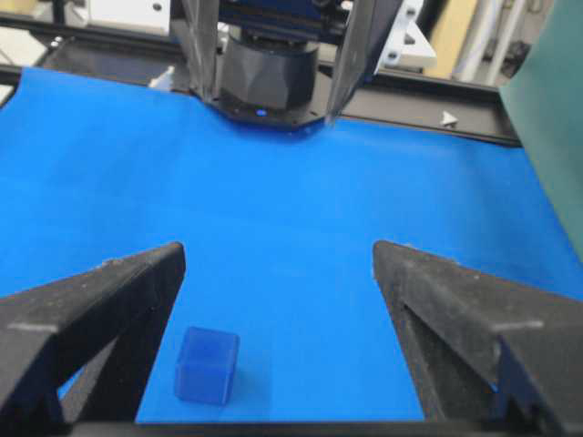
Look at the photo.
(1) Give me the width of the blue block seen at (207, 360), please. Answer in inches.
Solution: about 1.5 inches
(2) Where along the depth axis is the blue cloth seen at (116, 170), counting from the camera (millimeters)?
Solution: about 616 millimeters
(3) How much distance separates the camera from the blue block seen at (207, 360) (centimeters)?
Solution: about 40.0 centimeters
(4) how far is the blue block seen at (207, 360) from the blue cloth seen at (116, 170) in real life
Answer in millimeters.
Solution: about 290 millimeters
